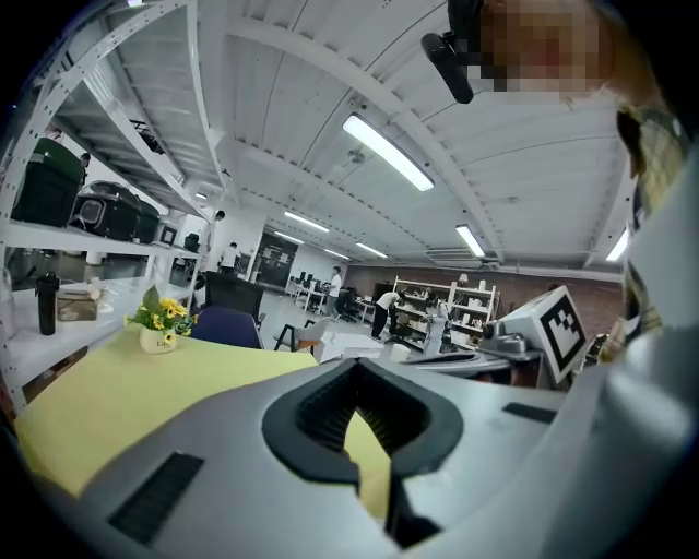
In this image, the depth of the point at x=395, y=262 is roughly 5.425 m.
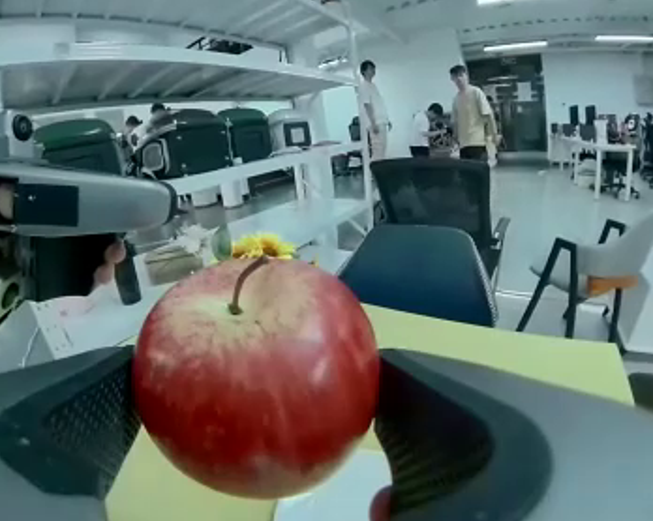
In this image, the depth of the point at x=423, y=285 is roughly 0.781 m.
